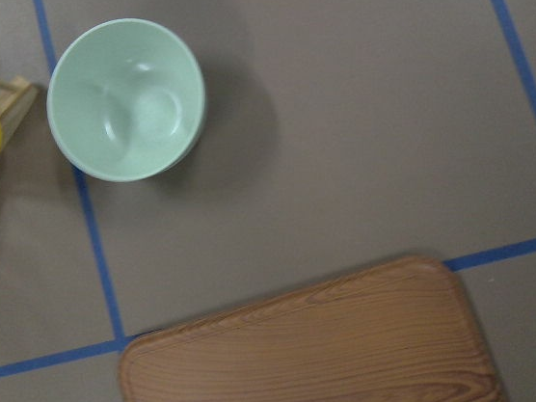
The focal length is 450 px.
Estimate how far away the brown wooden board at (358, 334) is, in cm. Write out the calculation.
True size ≈ 27.2 cm
Opposite edges: (150, 334), (479, 334)
Size in the image = 479 - 150 = 329 px
Depth = focal length * true size / size in the image = 450 * 27.2 / 329 = 37.2 cm
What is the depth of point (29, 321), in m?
0.428
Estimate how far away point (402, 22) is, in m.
0.383
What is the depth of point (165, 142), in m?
0.408
